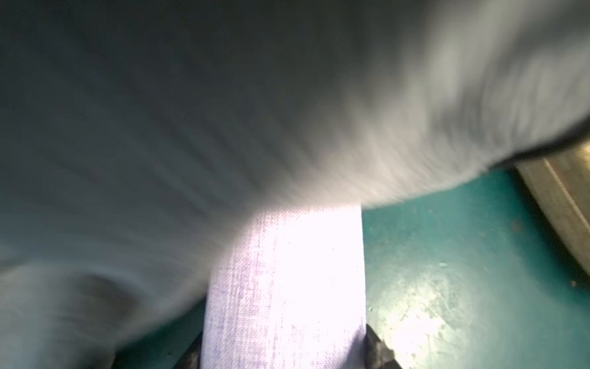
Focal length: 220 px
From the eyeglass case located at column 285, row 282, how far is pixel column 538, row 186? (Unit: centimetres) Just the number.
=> 13.6
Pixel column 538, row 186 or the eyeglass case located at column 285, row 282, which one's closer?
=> eyeglass case located at column 285, row 282
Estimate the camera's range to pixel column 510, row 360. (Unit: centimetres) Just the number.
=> 10.2
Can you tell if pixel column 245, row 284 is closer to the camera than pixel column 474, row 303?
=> yep
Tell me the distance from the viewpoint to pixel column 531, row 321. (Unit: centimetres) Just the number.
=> 10.8
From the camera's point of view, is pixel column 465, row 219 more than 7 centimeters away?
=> yep
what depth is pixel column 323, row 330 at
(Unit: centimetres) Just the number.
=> 7.1
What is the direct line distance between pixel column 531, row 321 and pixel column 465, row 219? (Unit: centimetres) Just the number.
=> 5.0
